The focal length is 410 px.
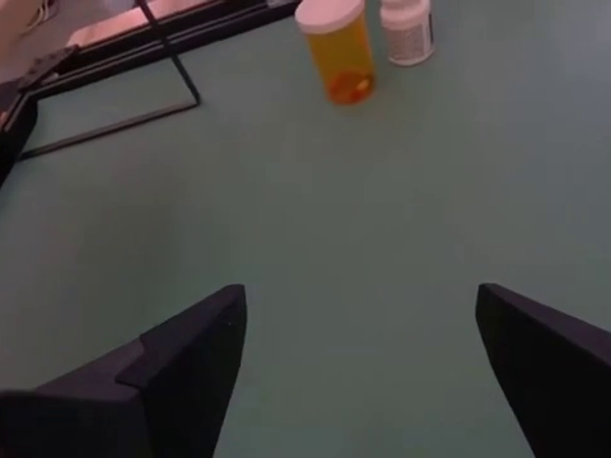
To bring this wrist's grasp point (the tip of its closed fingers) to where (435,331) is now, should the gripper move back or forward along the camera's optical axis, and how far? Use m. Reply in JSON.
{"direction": "forward", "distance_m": 0.081}

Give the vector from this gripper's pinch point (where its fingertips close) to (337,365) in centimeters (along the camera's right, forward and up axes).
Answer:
(0.0, 8.8, -4.6)

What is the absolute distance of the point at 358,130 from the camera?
0.28m

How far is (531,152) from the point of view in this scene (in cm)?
22.7

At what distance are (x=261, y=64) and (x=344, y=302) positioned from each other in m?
0.25

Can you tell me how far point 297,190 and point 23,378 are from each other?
0.20 metres

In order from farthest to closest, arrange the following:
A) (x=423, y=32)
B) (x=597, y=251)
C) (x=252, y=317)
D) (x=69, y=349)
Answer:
(x=423, y=32)
(x=69, y=349)
(x=252, y=317)
(x=597, y=251)

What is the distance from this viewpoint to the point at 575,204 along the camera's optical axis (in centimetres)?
20.0

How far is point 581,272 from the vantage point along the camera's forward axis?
181mm

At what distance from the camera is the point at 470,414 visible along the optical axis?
16.6 cm

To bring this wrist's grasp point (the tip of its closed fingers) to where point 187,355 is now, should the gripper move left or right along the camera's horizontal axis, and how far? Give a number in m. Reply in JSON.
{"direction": "left", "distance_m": 0.036}

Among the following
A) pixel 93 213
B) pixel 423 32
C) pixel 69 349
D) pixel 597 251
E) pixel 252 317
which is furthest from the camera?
pixel 93 213

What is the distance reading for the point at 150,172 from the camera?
13.19 inches

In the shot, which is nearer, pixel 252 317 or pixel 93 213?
pixel 252 317

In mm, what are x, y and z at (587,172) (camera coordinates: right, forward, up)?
(148, 208, 30)

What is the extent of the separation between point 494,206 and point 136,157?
284 millimetres

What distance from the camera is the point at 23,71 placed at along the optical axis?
50.9cm

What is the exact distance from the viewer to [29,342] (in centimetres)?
27.3

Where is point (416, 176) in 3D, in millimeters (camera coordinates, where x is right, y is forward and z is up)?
(67, 244, 32)

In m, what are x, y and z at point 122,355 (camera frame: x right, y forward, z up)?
(-0.030, 0.070, -0.021)

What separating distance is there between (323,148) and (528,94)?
5.29 inches

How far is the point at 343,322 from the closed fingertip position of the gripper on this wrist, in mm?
103

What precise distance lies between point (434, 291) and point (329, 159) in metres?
0.12

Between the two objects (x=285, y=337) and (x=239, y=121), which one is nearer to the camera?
(x=285, y=337)

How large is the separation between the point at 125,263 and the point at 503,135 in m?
0.26

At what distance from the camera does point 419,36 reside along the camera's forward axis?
287 mm

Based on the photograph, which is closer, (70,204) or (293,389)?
(293,389)
